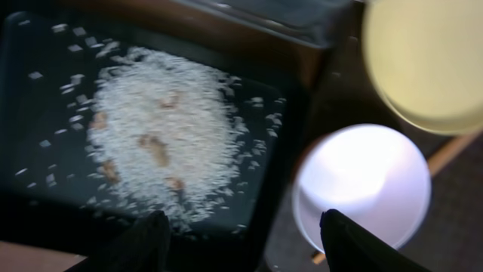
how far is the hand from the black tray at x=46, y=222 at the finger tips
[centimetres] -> 22cm.
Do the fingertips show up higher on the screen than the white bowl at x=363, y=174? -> No.
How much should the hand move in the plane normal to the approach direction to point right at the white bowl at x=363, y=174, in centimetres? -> 12cm to the right; 7cm down.
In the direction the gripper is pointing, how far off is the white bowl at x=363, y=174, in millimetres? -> 136mm.
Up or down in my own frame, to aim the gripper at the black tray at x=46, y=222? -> Down.
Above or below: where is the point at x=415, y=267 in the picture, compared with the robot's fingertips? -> Below.
